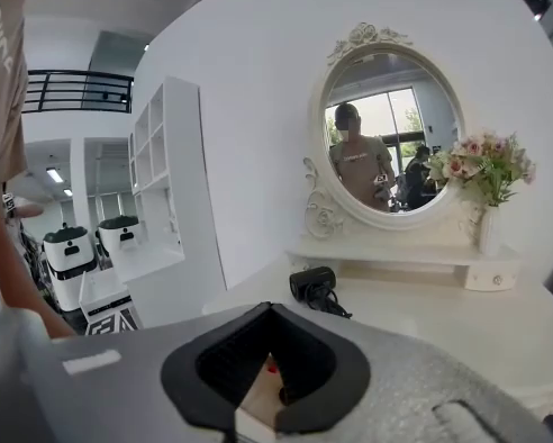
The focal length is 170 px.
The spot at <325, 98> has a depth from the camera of 514 mm.
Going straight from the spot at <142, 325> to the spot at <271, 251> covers 805 mm.
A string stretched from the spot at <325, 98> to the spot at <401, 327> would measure 700 mm.
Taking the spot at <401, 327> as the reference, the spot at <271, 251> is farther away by 537 mm.
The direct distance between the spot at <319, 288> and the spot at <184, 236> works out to 792 mm.
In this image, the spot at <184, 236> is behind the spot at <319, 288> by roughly 484 mm.
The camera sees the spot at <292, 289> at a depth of 447 mm.
